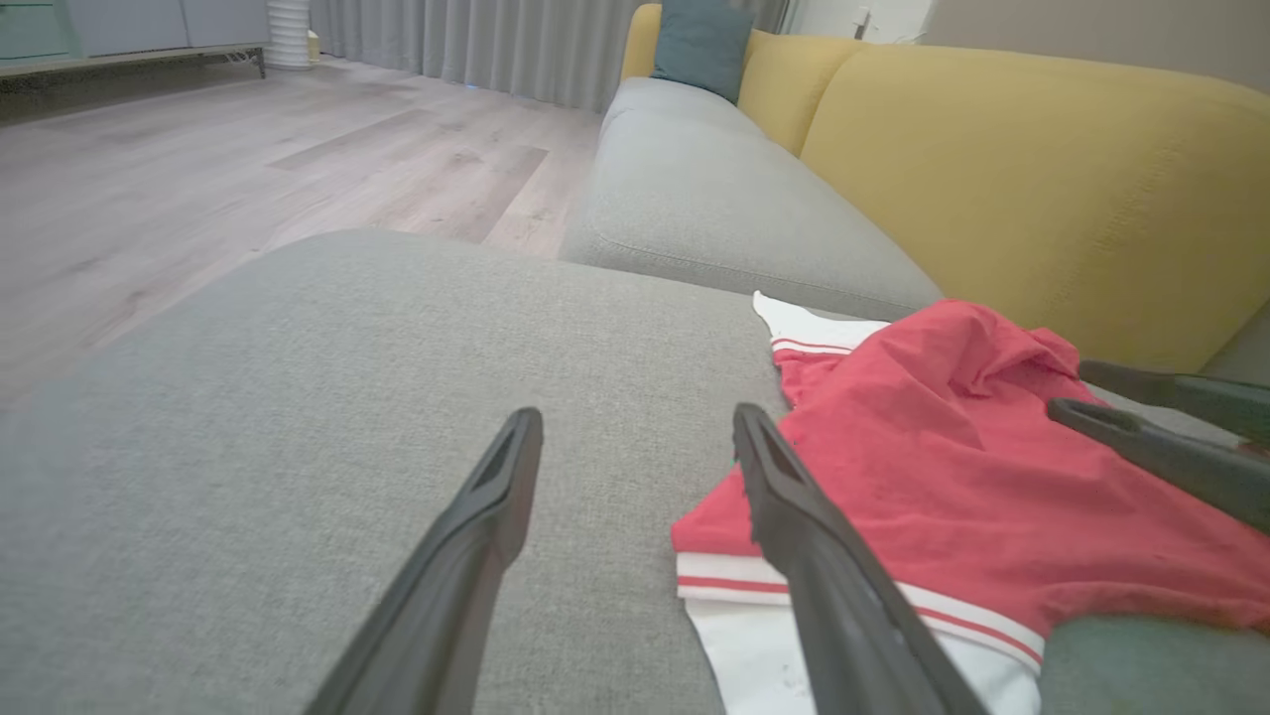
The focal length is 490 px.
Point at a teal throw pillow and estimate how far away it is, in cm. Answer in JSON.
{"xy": [702, 38], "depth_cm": 230.7}
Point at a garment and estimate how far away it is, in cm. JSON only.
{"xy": [1025, 532], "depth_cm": 23.4}
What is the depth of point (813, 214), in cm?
78.0
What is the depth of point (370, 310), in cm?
31.1
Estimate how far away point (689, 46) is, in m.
2.317
